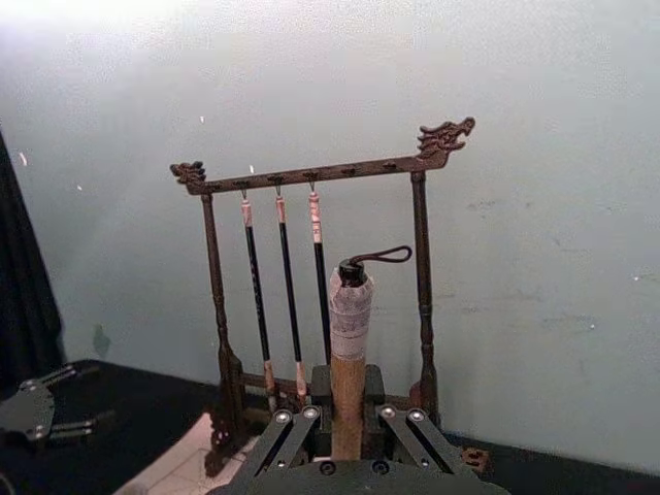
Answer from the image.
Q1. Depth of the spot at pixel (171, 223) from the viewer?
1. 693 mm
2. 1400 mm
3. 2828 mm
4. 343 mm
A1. 1.

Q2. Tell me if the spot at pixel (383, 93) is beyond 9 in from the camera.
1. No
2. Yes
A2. 2.

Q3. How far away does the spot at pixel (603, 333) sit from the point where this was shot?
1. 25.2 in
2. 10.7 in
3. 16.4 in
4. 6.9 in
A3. 3.

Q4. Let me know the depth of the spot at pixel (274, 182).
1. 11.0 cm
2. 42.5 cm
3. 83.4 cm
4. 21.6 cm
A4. 2.

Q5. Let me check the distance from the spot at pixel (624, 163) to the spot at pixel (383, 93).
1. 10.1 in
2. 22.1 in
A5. 1.

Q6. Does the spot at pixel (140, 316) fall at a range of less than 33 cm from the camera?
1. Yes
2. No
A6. 2.

